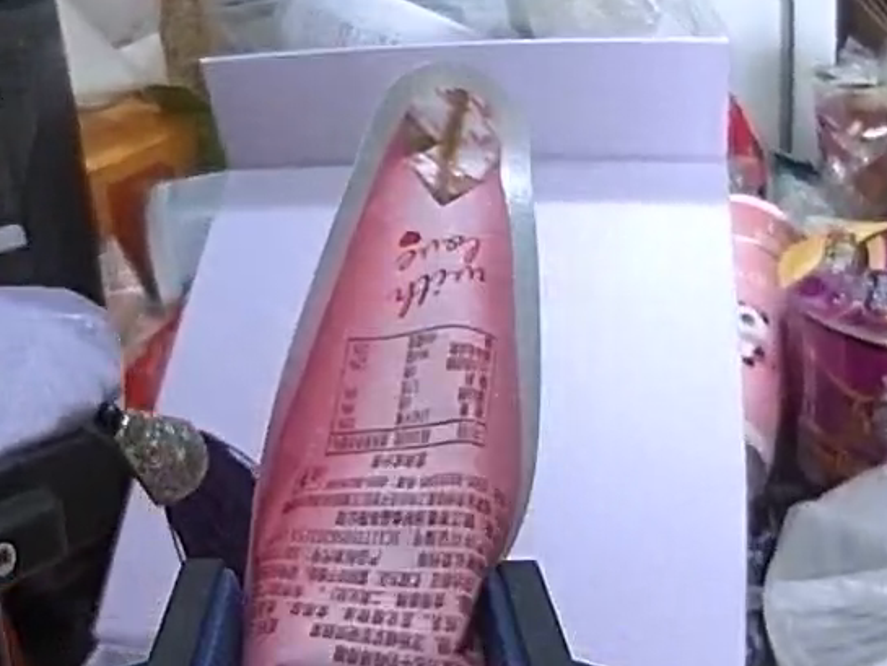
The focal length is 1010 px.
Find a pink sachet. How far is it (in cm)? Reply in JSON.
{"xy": [394, 479], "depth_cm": 12.7}
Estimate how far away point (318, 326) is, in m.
0.147
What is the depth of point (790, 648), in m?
0.265
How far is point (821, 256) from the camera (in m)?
0.463
